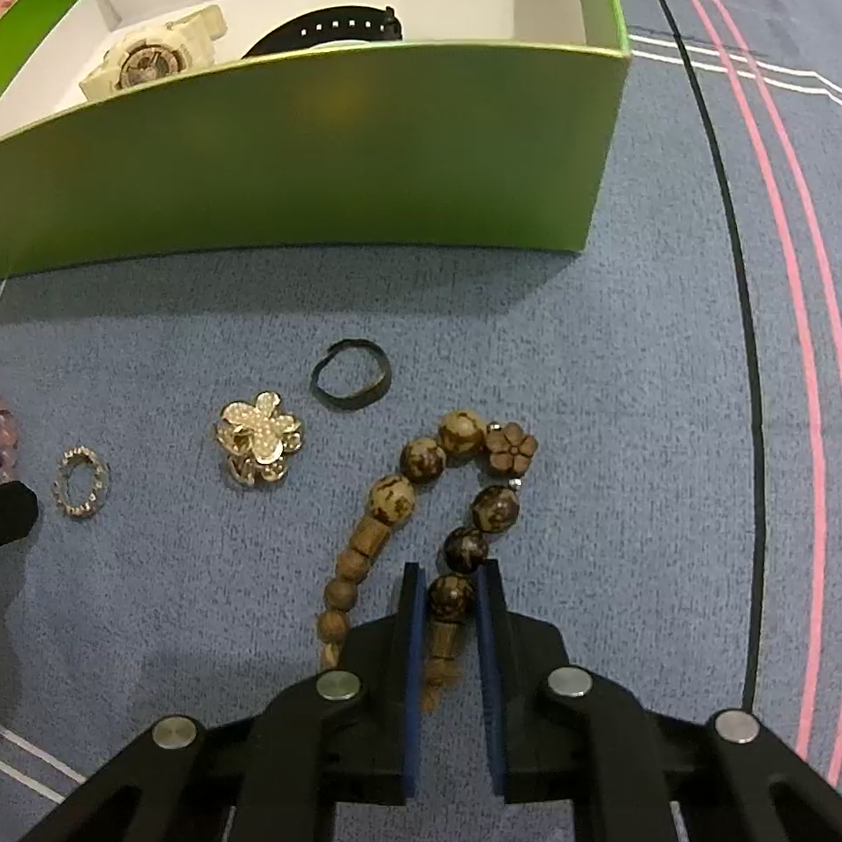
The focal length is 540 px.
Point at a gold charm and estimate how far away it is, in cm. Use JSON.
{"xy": [259, 437], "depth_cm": 12.7}
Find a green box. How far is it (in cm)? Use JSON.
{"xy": [480, 134], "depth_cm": 10.7}
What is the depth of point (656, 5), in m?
0.19
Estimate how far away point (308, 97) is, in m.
0.10
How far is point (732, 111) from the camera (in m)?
0.17
